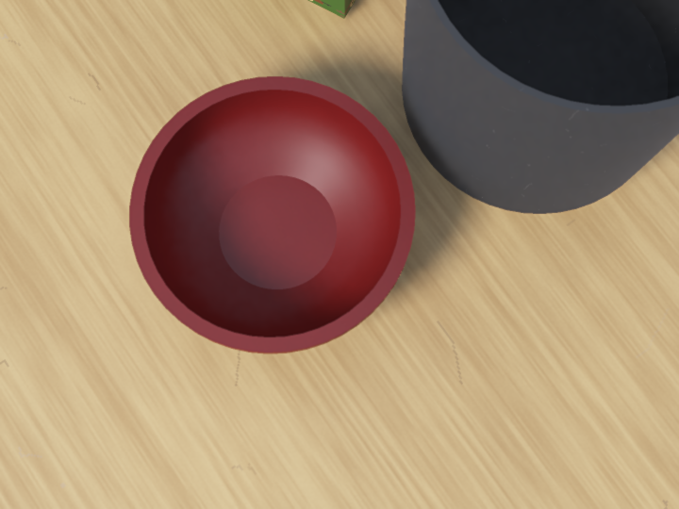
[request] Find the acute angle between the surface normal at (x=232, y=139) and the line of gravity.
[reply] 46 deg.
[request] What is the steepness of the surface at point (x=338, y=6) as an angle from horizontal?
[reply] 90 deg.
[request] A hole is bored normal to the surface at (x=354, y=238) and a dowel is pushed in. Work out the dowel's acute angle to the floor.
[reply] 61 deg.
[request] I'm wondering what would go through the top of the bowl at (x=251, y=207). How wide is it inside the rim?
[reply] 72 millimetres.
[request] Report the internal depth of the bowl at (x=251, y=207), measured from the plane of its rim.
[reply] 24 millimetres.
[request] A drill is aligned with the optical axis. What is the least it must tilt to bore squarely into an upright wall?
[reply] 77 deg.
